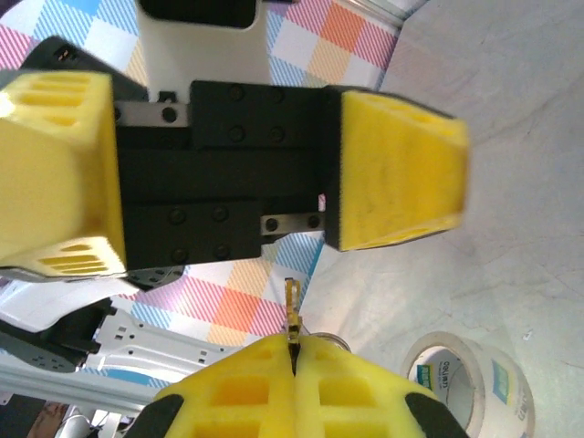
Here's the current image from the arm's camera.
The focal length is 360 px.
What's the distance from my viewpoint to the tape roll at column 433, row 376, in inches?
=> 13.4 in.
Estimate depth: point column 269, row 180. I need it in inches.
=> 5.7 in.
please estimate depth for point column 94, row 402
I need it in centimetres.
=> 78.5 cm.
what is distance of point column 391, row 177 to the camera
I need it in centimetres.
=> 10.4 cm.
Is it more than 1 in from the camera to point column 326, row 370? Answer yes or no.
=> Yes.
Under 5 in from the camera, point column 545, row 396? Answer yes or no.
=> No.
